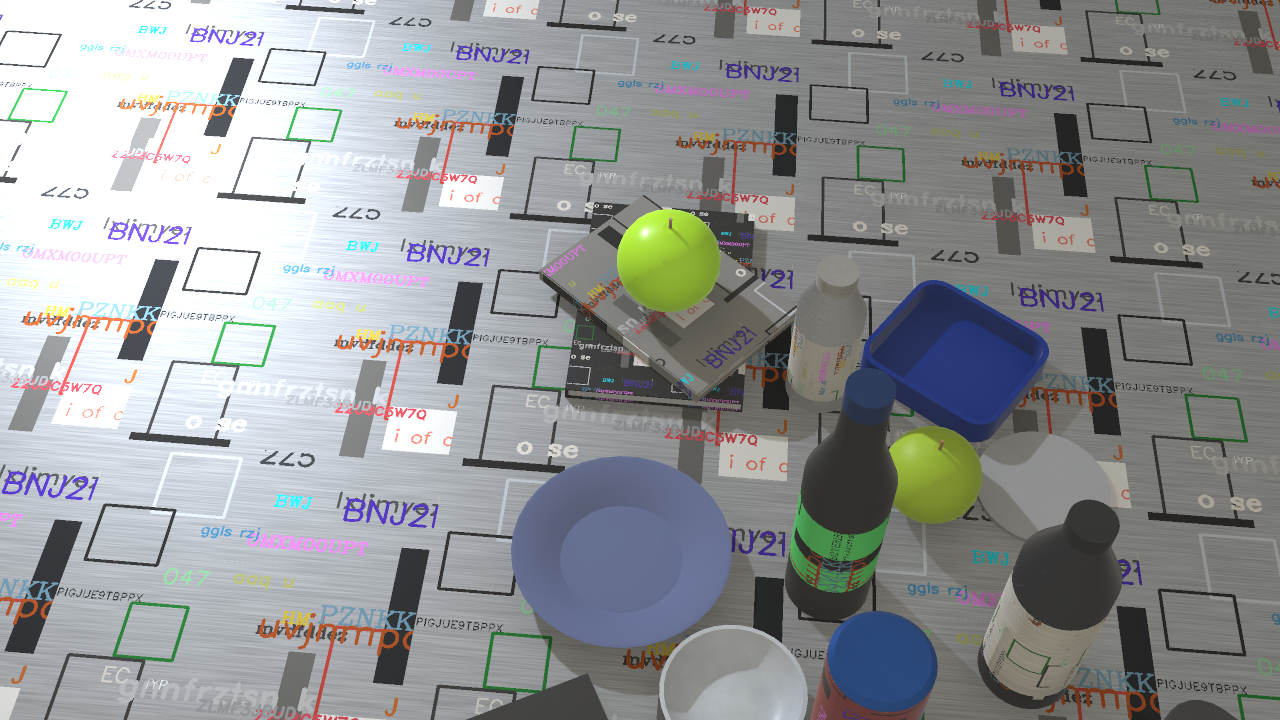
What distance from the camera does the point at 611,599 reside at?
1036 mm

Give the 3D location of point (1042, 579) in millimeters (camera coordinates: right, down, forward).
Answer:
(243, 133, 892)

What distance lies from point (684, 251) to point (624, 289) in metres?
0.086

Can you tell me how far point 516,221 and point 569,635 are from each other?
0.406m

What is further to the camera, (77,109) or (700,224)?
(77,109)

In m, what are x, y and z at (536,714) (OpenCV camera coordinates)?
(-0.069, 0.235, 0.980)

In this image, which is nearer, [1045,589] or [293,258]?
[1045,589]

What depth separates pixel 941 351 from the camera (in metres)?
1.178

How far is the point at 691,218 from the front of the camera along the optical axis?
1.142 meters

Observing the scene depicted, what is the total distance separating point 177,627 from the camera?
1.023m

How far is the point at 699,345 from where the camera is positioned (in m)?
1.155

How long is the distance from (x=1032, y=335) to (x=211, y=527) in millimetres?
642

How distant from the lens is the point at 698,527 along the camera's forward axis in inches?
41.91

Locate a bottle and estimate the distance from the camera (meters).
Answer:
[844,504], 0.920 meters

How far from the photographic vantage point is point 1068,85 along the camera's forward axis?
137.9cm

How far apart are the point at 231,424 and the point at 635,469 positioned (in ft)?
1.027

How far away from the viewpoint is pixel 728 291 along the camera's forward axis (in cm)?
118.9

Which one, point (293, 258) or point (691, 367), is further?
point (293, 258)
